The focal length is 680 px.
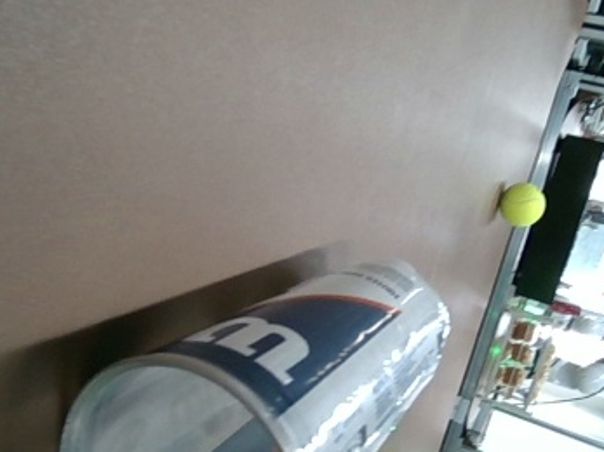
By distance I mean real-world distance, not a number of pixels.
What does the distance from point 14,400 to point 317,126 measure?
179mm

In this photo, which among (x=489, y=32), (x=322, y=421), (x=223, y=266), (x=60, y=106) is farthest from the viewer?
(x=489, y=32)

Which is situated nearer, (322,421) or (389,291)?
(322,421)

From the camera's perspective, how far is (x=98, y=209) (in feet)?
0.58

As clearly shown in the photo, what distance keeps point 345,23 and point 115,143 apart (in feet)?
0.49

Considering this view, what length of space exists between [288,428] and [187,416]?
0.04 meters

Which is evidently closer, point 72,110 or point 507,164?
point 72,110

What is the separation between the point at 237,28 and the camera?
218 millimetres

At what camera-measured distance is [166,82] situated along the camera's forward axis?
0.19 metres

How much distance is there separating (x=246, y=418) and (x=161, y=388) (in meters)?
0.03

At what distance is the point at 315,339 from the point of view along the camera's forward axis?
0.22m

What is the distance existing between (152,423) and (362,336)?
0.271ft

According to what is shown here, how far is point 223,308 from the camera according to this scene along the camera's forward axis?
0.26 meters

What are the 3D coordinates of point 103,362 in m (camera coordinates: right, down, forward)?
(-0.059, 0.041, 0.198)

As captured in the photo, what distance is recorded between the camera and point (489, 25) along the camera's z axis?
1.906ft

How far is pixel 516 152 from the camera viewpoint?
3.480 ft

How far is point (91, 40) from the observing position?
6.31 inches

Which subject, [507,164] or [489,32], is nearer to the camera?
[489,32]

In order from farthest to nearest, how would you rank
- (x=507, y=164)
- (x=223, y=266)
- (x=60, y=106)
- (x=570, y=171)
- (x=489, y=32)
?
1. (x=570, y=171)
2. (x=507, y=164)
3. (x=489, y=32)
4. (x=223, y=266)
5. (x=60, y=106)

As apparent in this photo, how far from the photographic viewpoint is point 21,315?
16.1 centimetres

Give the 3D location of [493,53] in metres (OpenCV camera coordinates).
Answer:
(0.175, -0.157, 0.637)

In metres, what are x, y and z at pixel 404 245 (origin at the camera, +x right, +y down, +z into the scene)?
(0.080, 0.017, 0.527)

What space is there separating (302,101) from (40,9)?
0.14 meters
